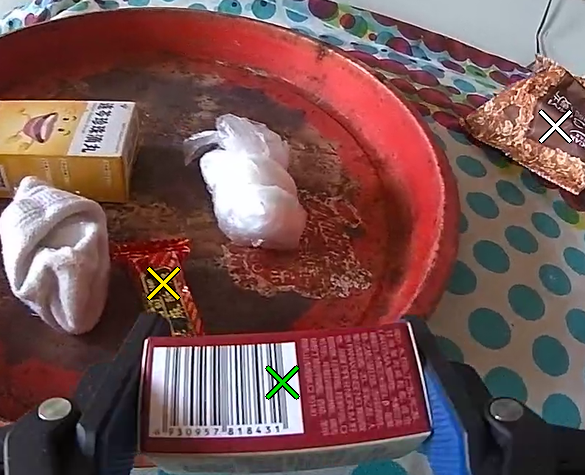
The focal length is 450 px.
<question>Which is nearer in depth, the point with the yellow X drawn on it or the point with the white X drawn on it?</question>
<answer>The point with the yellow X drawn on it.</answer>
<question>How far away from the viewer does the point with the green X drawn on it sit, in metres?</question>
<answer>Roughly 0.090 meters from the viewpoint.</answer>
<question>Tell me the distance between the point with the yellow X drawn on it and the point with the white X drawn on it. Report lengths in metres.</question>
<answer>Best guess: 0.292 meters.</answer>
